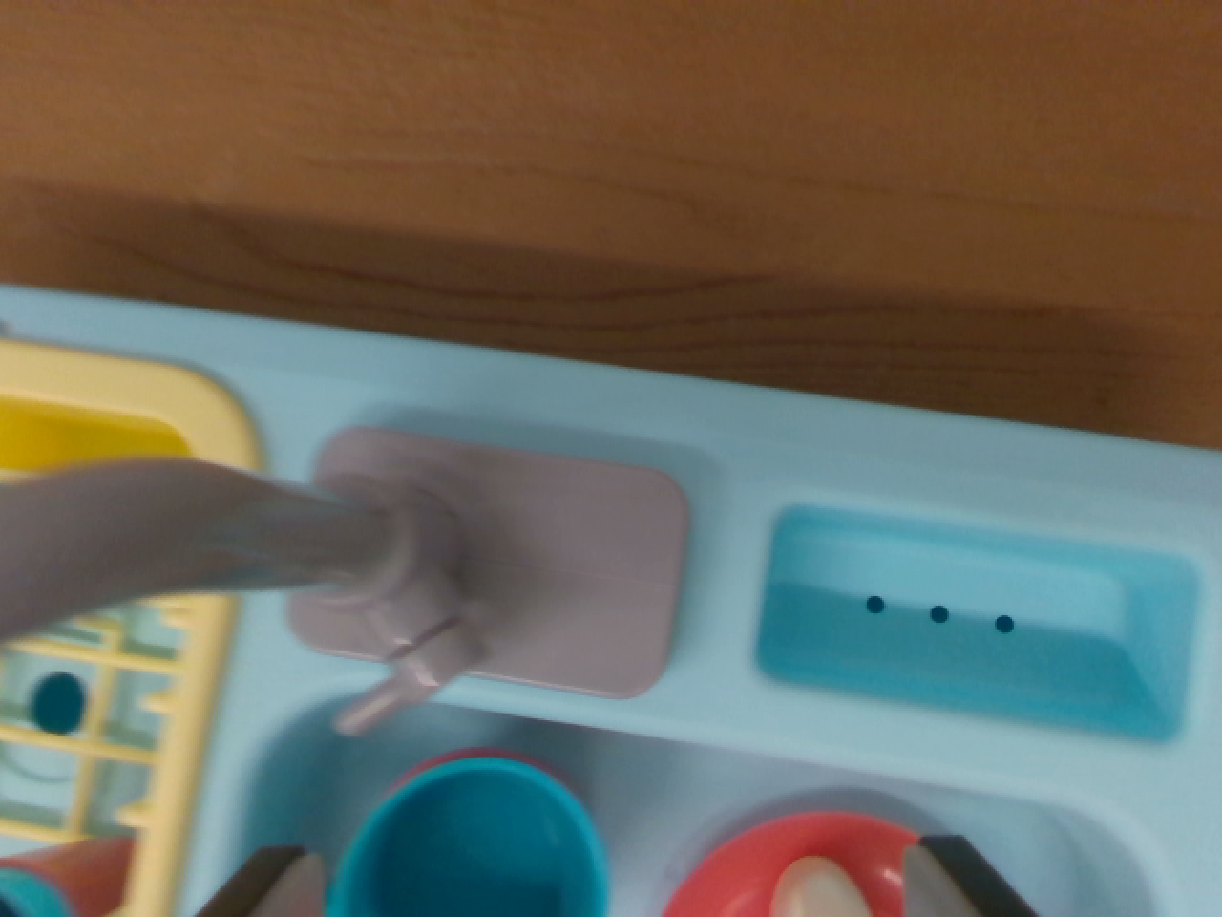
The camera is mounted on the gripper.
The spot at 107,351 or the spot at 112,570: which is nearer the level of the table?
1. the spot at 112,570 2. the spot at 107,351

2

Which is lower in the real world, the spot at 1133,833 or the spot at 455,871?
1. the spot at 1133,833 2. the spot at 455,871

2

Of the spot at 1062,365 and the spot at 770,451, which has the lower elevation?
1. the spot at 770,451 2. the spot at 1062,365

2

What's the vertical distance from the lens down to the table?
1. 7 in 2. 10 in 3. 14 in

3

